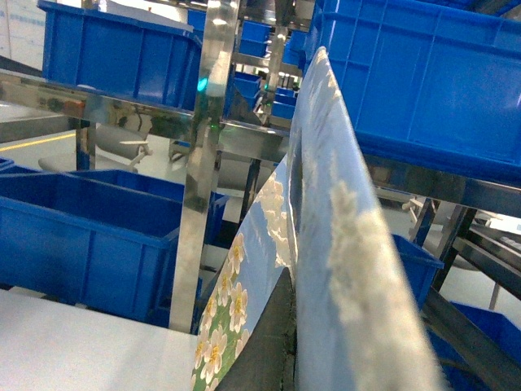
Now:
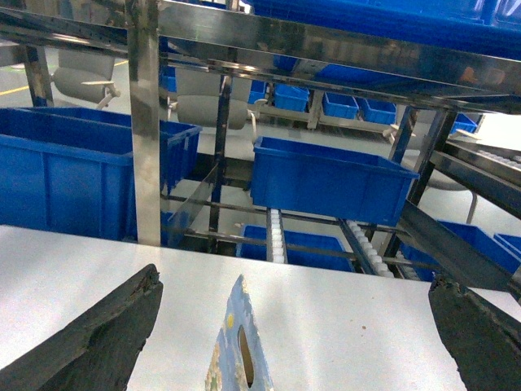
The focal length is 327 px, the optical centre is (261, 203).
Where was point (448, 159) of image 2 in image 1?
[470, 247]
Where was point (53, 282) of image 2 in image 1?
[85, 368]
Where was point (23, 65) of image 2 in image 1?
[74, 131]
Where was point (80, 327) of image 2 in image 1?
on the gripper
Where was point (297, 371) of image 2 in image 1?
out of view
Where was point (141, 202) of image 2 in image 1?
[178, 290]
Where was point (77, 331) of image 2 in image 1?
on the gripper
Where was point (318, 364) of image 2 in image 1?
out of view
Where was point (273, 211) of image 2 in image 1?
hidden
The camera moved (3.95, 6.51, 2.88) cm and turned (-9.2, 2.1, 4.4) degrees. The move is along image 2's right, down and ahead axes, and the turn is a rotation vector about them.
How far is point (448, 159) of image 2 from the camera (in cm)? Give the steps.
Same point in image 1: (470, 247)
Lens distortion: small
With the camera's turn undone = (470, 247) rotated by (9.2, -2.1, -4.4) degrees = (453, 179)
Shift in y = 179 − 159 = 20 px
Pixels from centre = 179 − 203 = -24 px
Depth = (focal length × move down − pixels from centre × move ahead) ÷ shift = (327 × 6.51 − (-24) × 2.88) ÷ 20 = (2128.77 − (-69.12)) ÷ 20 = 2197.89 ÷ 20 = 109.9 cm
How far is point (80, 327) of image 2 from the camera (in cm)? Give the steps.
Same point in image 1: it moves with the camera, so can't triangulate
Depth by eye ≈ 7.2 cm
